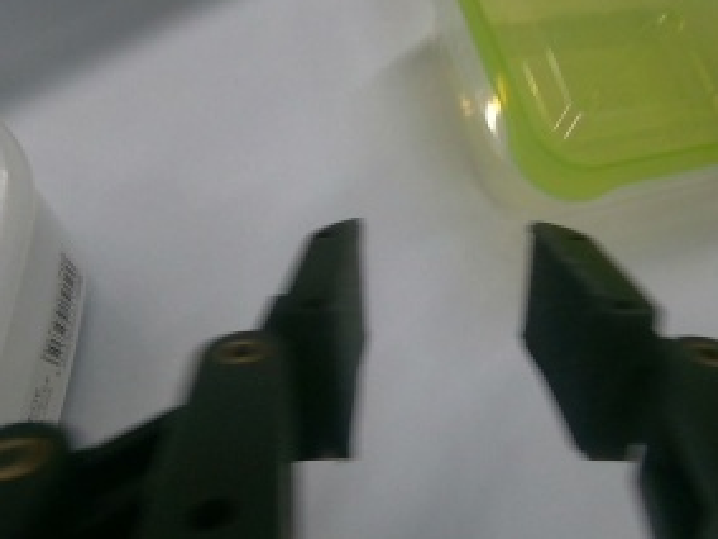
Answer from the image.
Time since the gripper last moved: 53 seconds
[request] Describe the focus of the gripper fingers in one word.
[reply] Blurry
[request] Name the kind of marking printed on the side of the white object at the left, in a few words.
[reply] A black barcode
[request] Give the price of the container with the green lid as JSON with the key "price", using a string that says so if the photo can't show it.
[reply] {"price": "can't tell from the photo"}
[request] How far off is the surface at column 152, row 390 from whoever took this picture in mm?
[reply] About 158 mm
[request] How far does the camera sit from the green container located at column 656, row 79 in mm?
[reply] About 223 mm
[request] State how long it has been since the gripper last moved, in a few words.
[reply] 53 seconds
